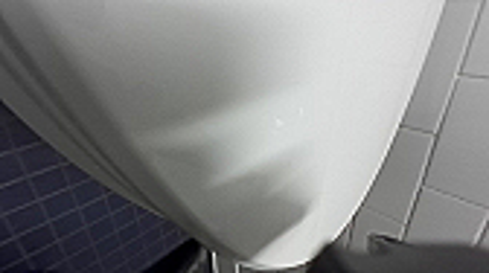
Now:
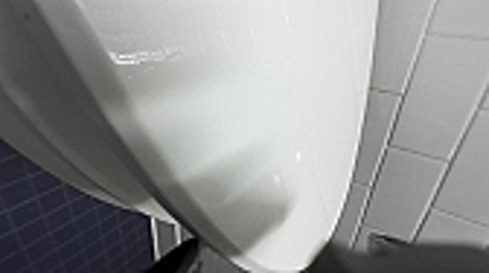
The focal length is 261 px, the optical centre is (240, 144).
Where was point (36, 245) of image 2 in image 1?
[104, 242]
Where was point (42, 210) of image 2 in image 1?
[109, 208]
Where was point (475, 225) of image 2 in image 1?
out of view
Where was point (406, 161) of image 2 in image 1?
out of view
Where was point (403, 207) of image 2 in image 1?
out of view
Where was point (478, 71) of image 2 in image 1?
out of view
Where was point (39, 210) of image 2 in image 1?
[106, 208]
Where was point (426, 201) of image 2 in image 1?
out of view
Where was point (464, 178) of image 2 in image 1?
out of view
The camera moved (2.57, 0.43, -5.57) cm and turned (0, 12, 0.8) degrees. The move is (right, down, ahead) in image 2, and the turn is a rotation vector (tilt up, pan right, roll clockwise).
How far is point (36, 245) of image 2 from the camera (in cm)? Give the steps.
In image 1: (104, 242)
Lens distortion: small
Corrected for the turn = (104, 242) rotated by (0, -12, -0.8) degrees = (26, 259)
Disparity in y = 259 - 245 = 14 px
Pixels from centre = 259 - 144 = 115 px
Depth = (focal length * move down - pixels from centre * move ahead) / disparity = (261 * 0.43 - 115 * (-5.57)) / 14 = (112.23 - (-640.55)) / 14 = 752.78 / 14 = 53.8 cm
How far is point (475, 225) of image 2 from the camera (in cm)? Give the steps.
In image 1: out of view, so can't triangulate
Depth: about 39.6 cm
